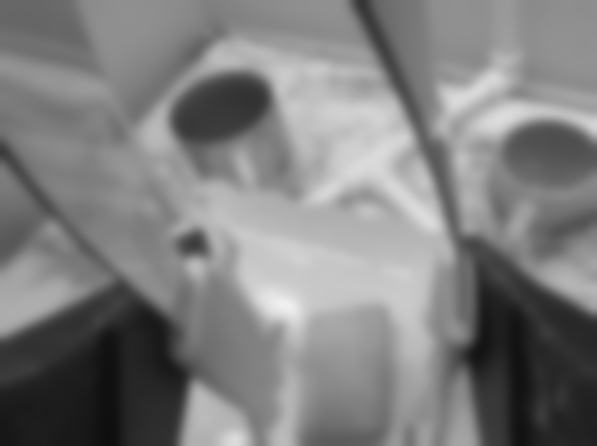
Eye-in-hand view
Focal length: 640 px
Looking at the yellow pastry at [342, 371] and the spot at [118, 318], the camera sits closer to the spot at [118, 318].
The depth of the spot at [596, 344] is 7.8 centimeters.
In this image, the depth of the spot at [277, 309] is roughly 29.2 centimeters.
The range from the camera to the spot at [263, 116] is 58.8 centimeters.
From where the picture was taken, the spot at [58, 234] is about 71.9 centimeters away.
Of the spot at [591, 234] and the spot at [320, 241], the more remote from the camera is the spot at [591, 234].
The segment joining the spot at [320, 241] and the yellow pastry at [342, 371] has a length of 7.0 centimeters.
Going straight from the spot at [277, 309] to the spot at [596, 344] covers 22.0 centimeters.
